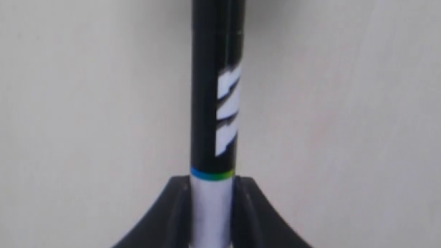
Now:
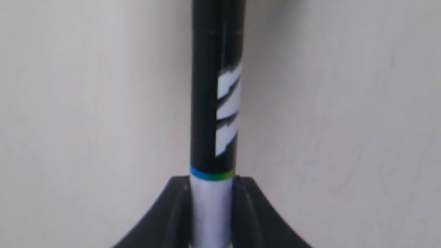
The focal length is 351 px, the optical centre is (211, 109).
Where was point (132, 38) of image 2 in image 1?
out of view
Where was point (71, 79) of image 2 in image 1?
out of view
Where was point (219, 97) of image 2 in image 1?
moved
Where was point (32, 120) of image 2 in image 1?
out of view
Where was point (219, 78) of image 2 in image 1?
moved
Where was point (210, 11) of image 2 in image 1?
moved
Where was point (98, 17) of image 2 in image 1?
out of view
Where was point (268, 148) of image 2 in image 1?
out of view
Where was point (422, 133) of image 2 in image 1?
out of view
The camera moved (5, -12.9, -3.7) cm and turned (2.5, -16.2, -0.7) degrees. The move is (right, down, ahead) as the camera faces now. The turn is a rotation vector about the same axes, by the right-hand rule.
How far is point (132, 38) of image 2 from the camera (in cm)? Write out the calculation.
Same point in image 1: out of view, so can't triangulate
Depth by eye ≈ 17.1 cm
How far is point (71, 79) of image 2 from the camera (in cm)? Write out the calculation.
Same point in image 1: out of view, so can't triangulate
Depth by eye ≈ 19.8 cm
